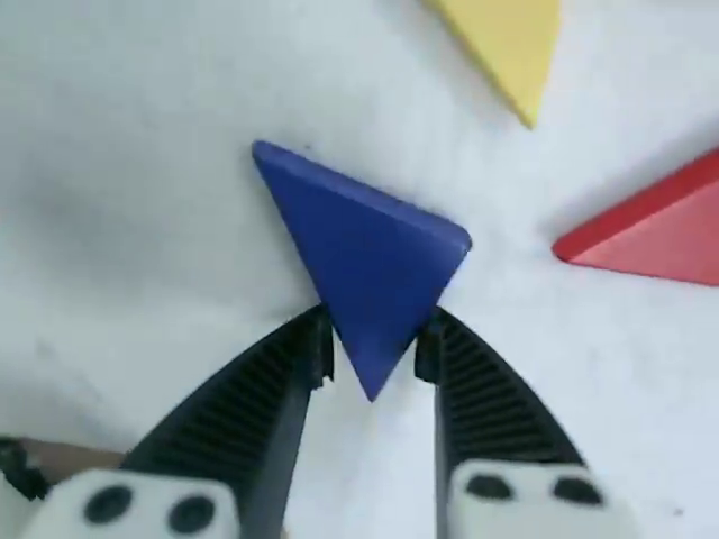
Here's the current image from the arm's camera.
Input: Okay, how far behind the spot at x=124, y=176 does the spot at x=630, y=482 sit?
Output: The camera's distance to the spot at x=630, y=482 is greater than its distance to the spot at x=124, y=176 by 2.9 cm.
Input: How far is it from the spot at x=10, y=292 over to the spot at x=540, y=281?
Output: Measured point to point, the spot at x=10, y=292 and the spot at x=540, y=281 are 12.4 cm apart.
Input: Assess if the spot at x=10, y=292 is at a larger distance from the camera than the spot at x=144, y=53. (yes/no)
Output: Yes.
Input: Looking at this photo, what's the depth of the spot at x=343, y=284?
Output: The distance between the lens and the spot at x=343, y=284 is 11.1 cm.
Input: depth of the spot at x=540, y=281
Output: From the viewpoint of this photo, the spot at x=540, y=281 is 11.2 cm away.
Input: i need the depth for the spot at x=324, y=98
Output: The estimated depth of the spot at x=324, y=98 from the camera is 9.8 cm.
